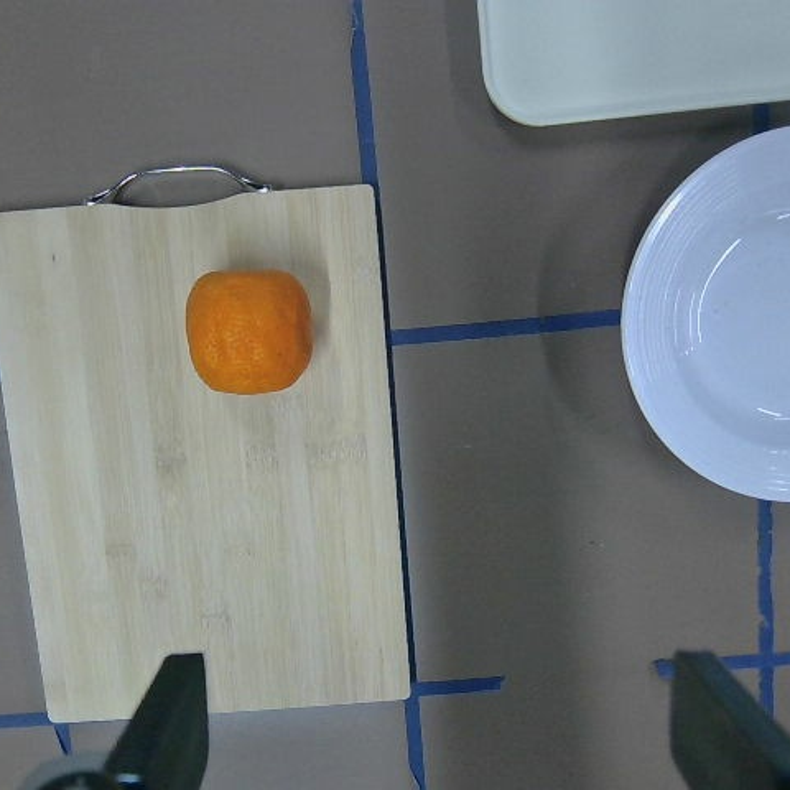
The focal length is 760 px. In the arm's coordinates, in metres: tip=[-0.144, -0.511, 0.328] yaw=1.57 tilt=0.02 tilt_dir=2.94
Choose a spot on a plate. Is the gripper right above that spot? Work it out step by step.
Plate: pixel (757, 311)
Spot straight below the gripper: (394, 441)
Gap right in the picture ≈ 0.227 m
Gap up in the picture ≈ 0.075 m
Picture right, in the arm's axes = (cos(yaw), sin(yaw)) = (cos(1.57), sin(1.57)) = (0.001, 1.000)
Picture up, in the arm's axes = (-sin(yaw), cos(yaw)) = (-1.000, 0.001)
Move = gap right · picture right + gap up · picture up = 0.227 · (0.001, 1.000) + 0.075 · (-1.000, 0.001) = (-0.075, 0.227) m
New position = tip + move = (-0.144, -0.511) + (-0.075, 0.227) = (-0.219, -0.284) m
Length of the move = √((-0.075)² + 0.227²) = 0.239 m
Lined up (within 0.02 m)? 0.239 ≥ 0.02, so no
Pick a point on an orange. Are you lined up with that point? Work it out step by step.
Orange: pixel (249, 329)
Spot straight below the gripper: (394, 441)
Gap right in the picture ≈ -0.077 m
Gap up in the picture ≈ 0.072 m
Picture right, in the arm's axes = (cos(yaw), sin(yaw)) = (cos(1.57), sin(1.57)) = (0.001, 1.000)
Picture up, in the arm's axes = (-sin(yaw), cos(yaw)) = (-1.000, 0.001)
Move = gap right · picture right + gap up · picture up = -0.077 · (0.001, 1.000) + 0.072 · (-1.000, 0.001) = (-0.072, -0.077) m
New position = tip + move = (-0.144, -0.511) + (-0.072, -0.077) = (-0.216, -0.588) m
Length of the move = √((-0.072)² + (-0.077)²) = 0.105 m
Lined up (within 0.02 m)? 0.105 ≥ 0.02, so no
